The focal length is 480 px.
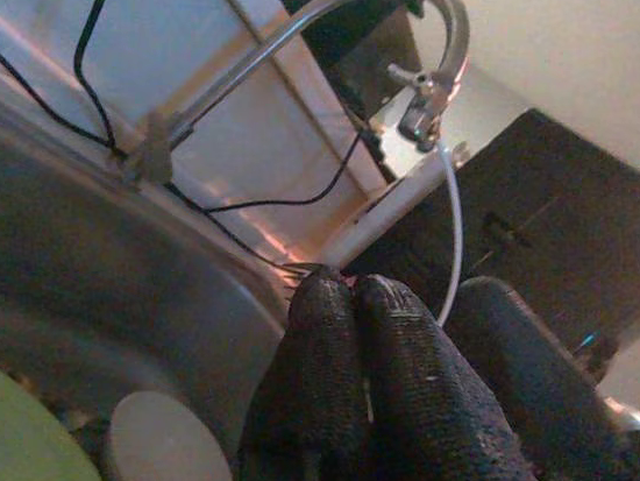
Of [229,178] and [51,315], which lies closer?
[51,315]

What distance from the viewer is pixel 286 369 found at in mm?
68

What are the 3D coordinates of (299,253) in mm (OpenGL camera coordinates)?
(-34, -22, -785)

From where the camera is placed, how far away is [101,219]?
447mm

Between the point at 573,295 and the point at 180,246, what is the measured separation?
18.21 inches

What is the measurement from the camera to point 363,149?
2.341ft

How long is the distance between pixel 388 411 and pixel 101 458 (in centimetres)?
42.2

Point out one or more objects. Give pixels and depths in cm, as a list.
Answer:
- small round pale disc (169, 468): 44.8 cm

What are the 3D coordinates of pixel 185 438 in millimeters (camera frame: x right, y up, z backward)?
(-144, -212, -493)

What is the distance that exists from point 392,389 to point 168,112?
49.9 centimetres

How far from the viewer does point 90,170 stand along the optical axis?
416mm

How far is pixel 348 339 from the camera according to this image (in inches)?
2.85

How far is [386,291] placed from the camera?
8.3 centimetres

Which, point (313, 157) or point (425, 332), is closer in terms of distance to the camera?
point (425, 332)

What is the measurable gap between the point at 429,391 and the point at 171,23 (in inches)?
18.32

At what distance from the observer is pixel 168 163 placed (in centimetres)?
43.0

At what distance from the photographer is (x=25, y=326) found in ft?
1.431

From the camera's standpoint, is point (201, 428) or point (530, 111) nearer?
point (201, 428)
